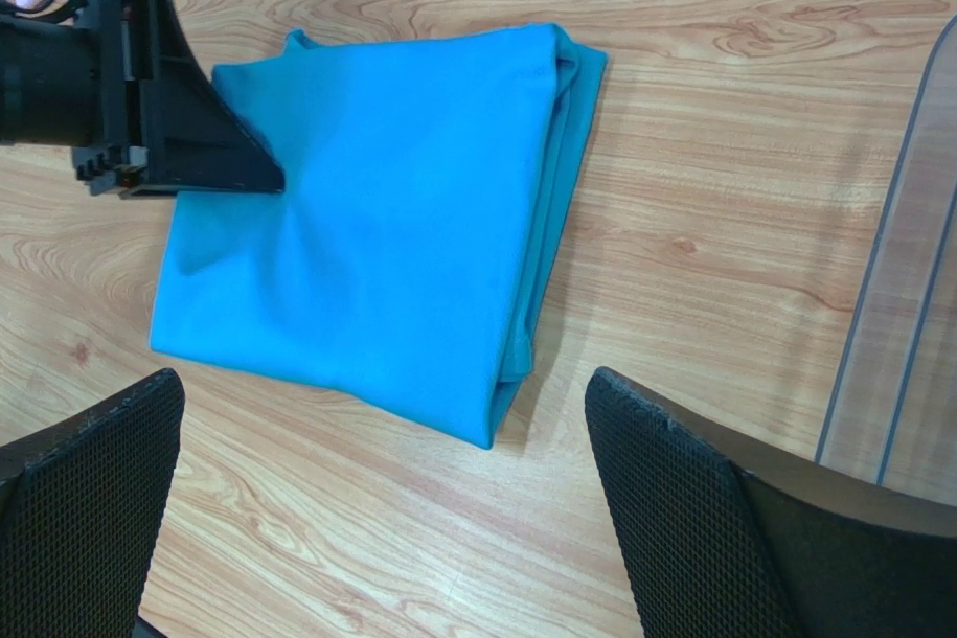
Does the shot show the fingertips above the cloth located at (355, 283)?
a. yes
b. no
b
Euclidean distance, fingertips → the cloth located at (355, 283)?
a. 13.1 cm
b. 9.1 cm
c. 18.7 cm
c
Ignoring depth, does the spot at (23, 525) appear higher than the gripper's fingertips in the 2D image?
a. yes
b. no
b
